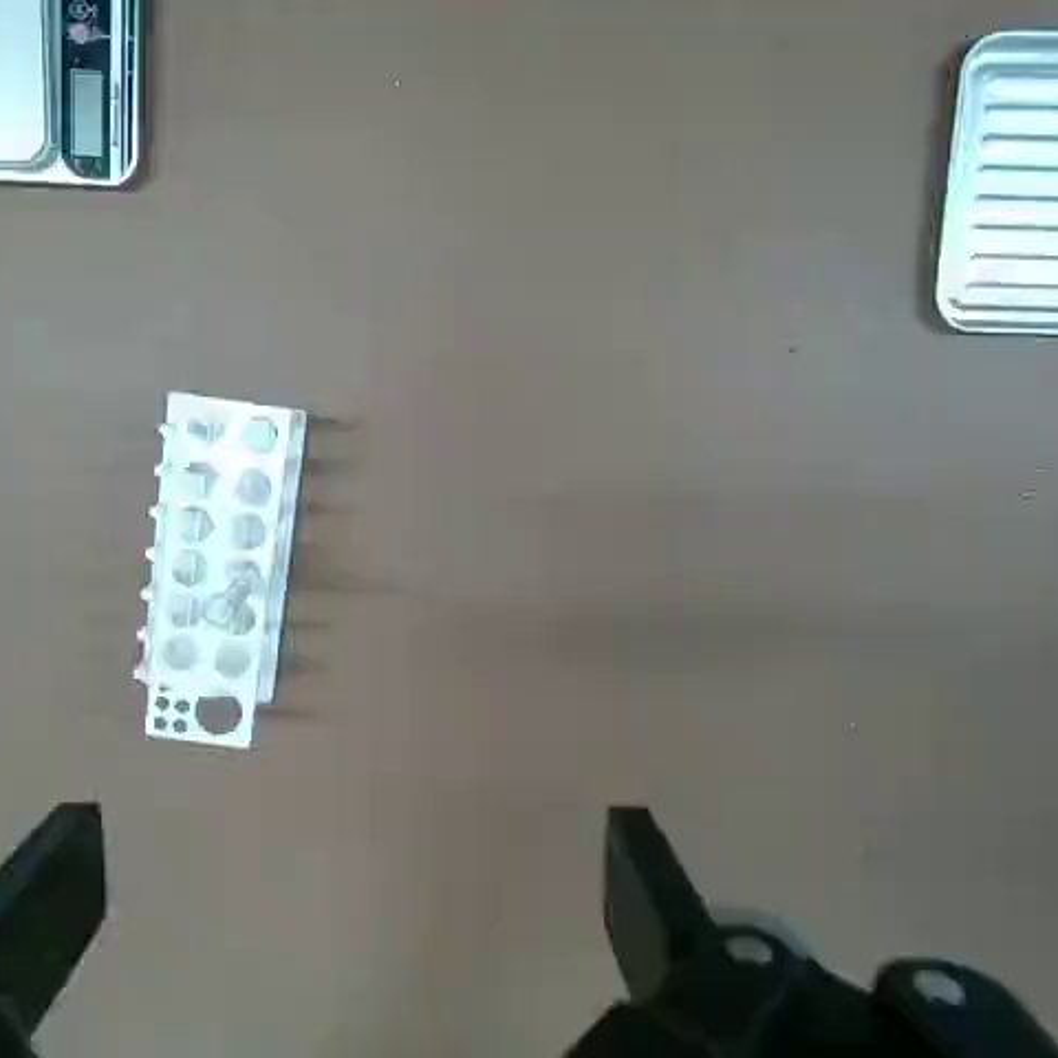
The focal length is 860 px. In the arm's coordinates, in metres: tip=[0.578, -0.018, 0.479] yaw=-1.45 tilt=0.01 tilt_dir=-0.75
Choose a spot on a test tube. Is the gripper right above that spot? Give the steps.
Test tube: pixel (232, 611)
Where the gripper would land: (398, 532)
Error right in the picture ~ -0.104 m
Error up in the picture ~ -0.040 m
Picture right, in the arm's axes = (cos(yaw), sin(yaw)) = (cos(-1.45), sin(-1.45)) = (0.121, -0.993)
Picture up, in the arm's axes = (-sin(yaw), cos(yaw)) = (0.993, 0.121)
Move = error right * picture right + error up * picture up = -0.104 * (0.121, -0.993) + (-0.040) * (0.993, 0.121) = (-0.052, 0.098) m
New position = tip + move = (0.578, -0.018) + (-0.052, 0.098) = (0.526, 0.080) m
Distance to move = sqrt((-0.052)**2 + 0.098**2) = 0.111 m
Lined up (within 0.02 m)? 0.111 >= 0.02, so no
